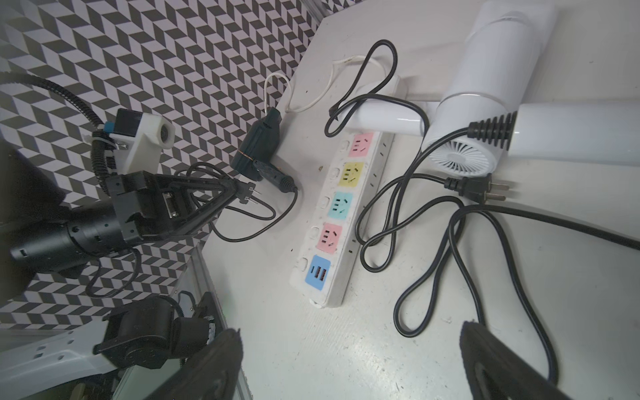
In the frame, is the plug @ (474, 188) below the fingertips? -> no
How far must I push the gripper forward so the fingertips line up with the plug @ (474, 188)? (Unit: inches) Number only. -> 5
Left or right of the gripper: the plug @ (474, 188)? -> right
